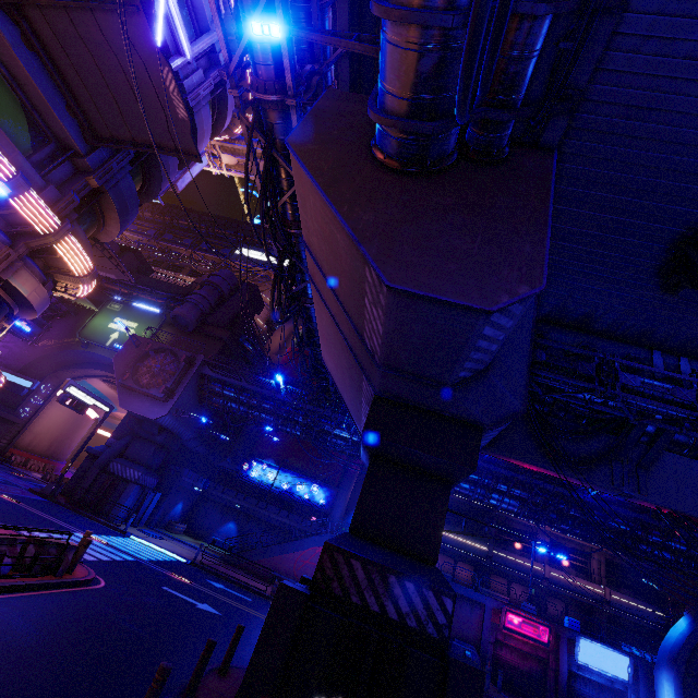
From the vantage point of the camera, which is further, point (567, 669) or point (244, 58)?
point (567, 669)

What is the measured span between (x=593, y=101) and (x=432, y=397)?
7.04 m

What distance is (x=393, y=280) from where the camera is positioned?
577cm

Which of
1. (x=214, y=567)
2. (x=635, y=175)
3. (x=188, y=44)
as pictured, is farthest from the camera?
(x=214, y=567)

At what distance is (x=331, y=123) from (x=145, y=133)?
725 centimetres

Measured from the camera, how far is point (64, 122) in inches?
444

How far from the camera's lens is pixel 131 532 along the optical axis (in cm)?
2397

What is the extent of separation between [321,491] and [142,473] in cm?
2136

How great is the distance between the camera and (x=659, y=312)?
1060 cm

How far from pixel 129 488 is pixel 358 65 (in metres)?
30.0

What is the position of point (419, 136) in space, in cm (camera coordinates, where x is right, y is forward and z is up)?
(136, 674, 410)

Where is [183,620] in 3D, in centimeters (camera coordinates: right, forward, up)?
(-587, 1241, -963)

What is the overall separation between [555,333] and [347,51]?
497 inches

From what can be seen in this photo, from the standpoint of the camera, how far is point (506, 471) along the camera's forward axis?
24812 millimetres

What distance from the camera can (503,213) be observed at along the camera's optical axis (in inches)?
260

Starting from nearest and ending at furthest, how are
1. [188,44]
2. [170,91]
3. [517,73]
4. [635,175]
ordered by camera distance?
1. [517,73]
2. [635,175]
3. [170,91]
4. [188,44]

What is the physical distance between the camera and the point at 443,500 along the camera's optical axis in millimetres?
8633

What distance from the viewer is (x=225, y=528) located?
34969mm

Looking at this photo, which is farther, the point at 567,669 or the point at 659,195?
the point at 567,669

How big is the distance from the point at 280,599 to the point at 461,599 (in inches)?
1044

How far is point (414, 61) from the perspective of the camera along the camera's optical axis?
578 cm

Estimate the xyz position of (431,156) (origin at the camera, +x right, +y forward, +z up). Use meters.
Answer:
(1.67, 7.09, 3.91)

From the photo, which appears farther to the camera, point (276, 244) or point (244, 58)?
point (244, 58)
